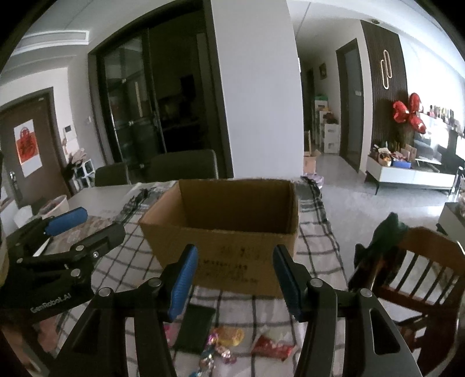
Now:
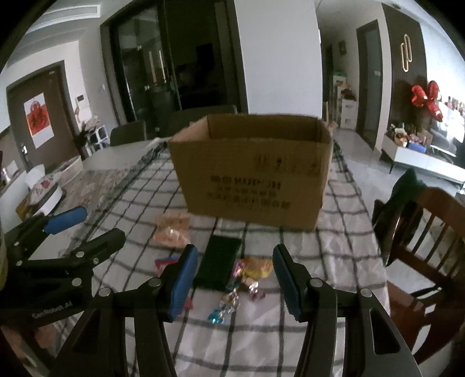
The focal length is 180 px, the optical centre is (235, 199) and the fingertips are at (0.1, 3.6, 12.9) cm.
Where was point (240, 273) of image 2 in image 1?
[214, 341]
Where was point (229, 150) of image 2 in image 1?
[194, 239]
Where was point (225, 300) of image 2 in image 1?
[201, 364]
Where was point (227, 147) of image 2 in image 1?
[192, 236]
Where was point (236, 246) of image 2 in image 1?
[210, 315]
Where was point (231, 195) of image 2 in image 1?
[202, 271]
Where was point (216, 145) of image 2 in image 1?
[182, 232]
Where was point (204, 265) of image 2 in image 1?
[182, 332]
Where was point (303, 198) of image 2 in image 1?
[270, 276]
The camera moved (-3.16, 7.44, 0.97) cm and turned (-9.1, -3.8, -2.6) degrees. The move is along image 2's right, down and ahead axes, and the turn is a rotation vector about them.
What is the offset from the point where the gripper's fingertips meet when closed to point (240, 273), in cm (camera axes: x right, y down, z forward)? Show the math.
Same point in image 1: (214, 341)
Lens distortion: too large to triangulate
Depth by eye: about 21.8 cm
Right of the camera: about 0.7 cm
Down from the camera: about 9.5 cm
From the fingertips = (right, down, depth) - fingertips = (0.7, 9.5, 21.8) - (0.1, 3.6, 12.9) = (0.6, 5.9, 8.9) cm
Between the fingers? no
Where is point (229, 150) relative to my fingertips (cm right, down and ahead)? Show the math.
Same point in image 1: (194, 239)
Lens distortion: small
With the camera's turn undone = (194, 239) rotated by (9.1, 3.8, 2.6) degrees = (206, 208)
Shift in y = 208 - 150 = 58 px
Pixels from centre = 208 - 199 = 9 px
Depth = (focal length * move down - pixels from centre * move ahead) / shift = (180 * 7.44 - 9 * 0.97) / 58 = (1339.2 - 8.73) / 58 = 1330.47 / 58 = 22.9 cm
Right of the camera: about -0.7 cm
Down from the camera: about -6.4 cm
From the fingertips = (right, down, depth) - fingertips = (-0.7, -6.4, 22.9) - (0.1, 3.6, 12.9) = (-0.8, -10.0, 10.0) cm
Between the fingers? no
